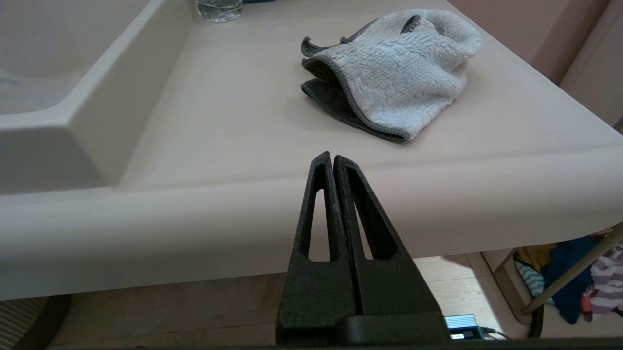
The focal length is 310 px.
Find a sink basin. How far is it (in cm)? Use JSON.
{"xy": [89, 51], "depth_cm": 43.6}
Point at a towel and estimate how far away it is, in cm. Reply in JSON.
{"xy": [390, 79], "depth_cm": 24.0}
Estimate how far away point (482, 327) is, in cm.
86.1
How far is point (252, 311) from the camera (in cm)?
92.3
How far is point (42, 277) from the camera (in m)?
0.215
